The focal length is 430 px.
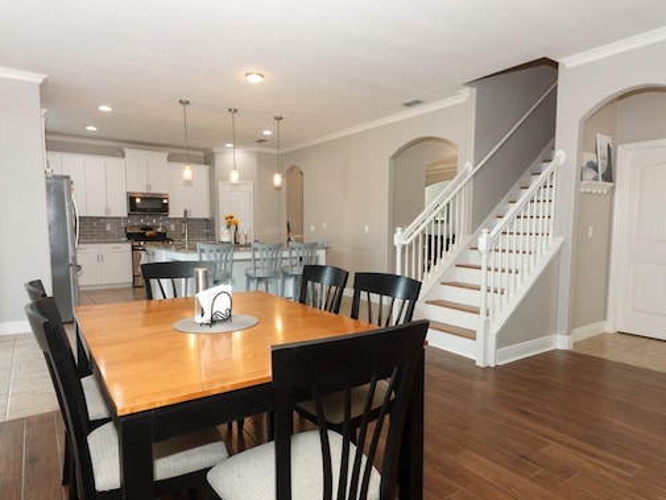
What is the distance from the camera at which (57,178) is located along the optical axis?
16.4 ft

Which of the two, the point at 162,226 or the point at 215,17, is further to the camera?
the point at 162,226

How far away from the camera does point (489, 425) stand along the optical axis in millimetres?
2572

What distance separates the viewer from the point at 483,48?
3.70 metres

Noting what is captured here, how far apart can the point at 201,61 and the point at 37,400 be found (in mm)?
3053

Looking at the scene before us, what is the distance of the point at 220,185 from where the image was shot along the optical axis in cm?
844

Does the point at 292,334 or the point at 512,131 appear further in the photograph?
the point at 512,131

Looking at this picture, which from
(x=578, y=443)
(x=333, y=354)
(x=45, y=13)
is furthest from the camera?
(x=45, y=13)

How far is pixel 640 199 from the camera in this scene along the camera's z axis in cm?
461

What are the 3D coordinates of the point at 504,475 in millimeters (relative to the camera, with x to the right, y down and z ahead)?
(843, 1109, 2059)

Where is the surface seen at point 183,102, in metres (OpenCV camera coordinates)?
(-1.81, -1.79, 5.26)

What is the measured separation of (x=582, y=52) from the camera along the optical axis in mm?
3863

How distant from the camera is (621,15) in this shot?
10.3 feet

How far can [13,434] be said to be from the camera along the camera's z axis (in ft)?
8.10

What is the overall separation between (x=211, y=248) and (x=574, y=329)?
3.96 m

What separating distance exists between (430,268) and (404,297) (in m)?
3.13

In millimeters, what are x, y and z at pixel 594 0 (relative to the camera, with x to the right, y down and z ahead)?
(1766, -1682, 2908)

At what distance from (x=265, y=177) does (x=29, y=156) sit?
4413 millimetres

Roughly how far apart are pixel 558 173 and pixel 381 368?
12.5 feet

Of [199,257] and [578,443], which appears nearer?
[578,443]

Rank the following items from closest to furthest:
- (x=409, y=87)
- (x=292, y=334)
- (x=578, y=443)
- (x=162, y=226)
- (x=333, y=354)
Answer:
(x=333, y=354) → (x=292, y=334) → (x=578, y=443) → (x=409, y=87) → (x=162, y=226)

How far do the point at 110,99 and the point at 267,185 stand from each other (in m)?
3.64

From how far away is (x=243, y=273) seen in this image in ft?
17.9
